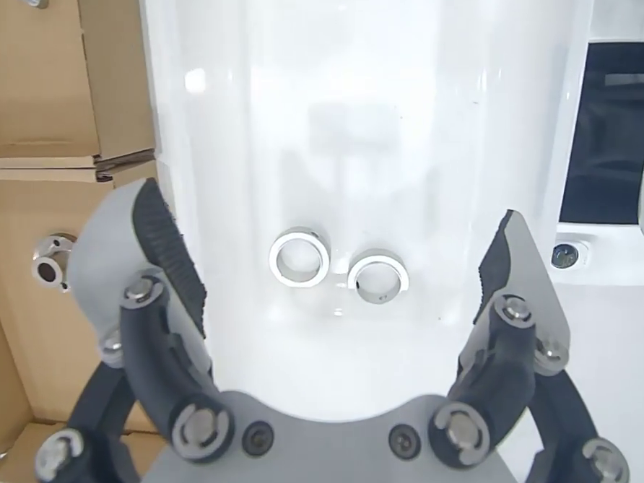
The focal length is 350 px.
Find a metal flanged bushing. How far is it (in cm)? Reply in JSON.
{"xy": [299, 256], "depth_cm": 28.9}
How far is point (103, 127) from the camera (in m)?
0.21
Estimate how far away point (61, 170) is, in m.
0.21
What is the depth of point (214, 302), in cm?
30.7
